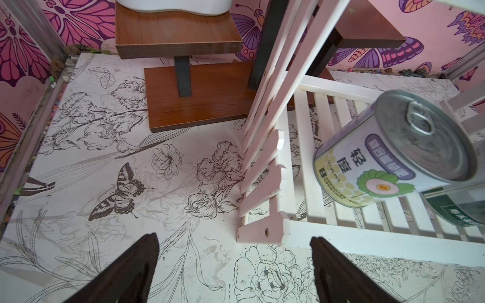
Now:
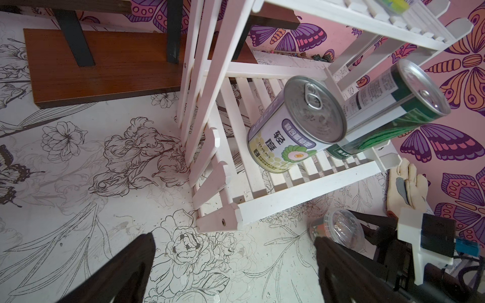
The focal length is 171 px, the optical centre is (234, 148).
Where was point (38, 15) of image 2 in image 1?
[152, 56]
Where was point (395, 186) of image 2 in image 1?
out of view
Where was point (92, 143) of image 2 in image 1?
[187, 165]
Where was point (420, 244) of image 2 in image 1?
out of view
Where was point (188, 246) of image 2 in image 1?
[272, 285]
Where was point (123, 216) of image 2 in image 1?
[212, 239]
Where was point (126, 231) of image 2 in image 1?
[215, 255]
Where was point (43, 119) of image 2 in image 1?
[153, 142]
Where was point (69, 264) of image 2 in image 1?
[169, 280]
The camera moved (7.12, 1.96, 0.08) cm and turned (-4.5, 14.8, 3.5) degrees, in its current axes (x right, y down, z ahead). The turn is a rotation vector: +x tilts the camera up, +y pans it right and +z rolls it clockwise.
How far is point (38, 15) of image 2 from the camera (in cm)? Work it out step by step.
Same point in image 1: (152, 56)
Lens distortion: small, but non-square pixels can throw off triangulation
Depth by eye ≈ 33.2 cm
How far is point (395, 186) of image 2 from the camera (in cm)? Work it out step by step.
Same point in image 1: out of view, so can't triangulate
Depth by eye ≈ 49.4 cm
